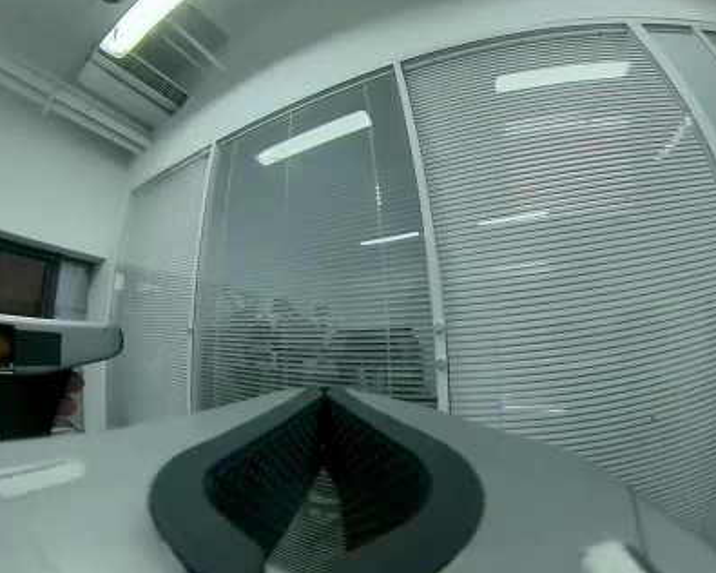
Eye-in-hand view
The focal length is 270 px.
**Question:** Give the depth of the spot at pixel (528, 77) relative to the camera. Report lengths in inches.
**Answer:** 32.0

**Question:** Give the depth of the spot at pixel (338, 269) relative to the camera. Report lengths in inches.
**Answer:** 39.9

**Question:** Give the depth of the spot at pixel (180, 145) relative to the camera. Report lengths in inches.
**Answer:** 65.0

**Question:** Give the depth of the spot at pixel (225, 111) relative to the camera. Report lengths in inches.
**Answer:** 58.7

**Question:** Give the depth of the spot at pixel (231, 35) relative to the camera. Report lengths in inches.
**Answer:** 70.0

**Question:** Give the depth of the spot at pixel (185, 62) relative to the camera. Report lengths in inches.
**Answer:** 77.5

